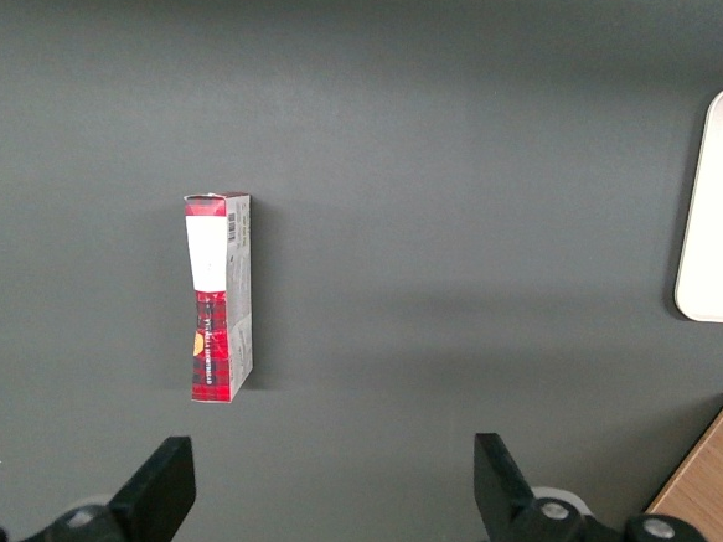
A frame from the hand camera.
The range from the camera to the spot at pixel x=24, y=104 is 507 millimeters.
The range from the camera to the spot at pixel x=435, y=268 is 537 millimeters.
The range from the camera to the spot at pixel x=44, y=504 is 598 millimeters.
The range from the camera to the spot at pixel x=475, y=243 is 532 millimeters.
The range from the camera to the spot at pixel x=70, y=89 is 503 millimeters.
The range from the camera to the spot at pixel x=564, y=491 is 610 millimeters.
